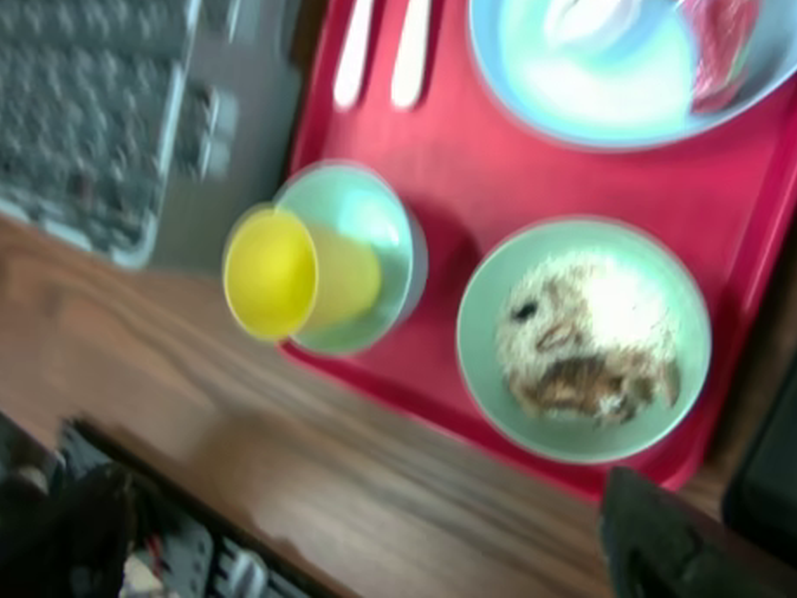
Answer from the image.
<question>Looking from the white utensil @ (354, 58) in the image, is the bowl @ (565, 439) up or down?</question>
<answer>down</answer>
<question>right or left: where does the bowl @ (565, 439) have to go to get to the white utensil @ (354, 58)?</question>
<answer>left</answer>
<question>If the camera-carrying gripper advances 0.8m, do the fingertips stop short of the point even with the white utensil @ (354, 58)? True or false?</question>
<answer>false</answer>
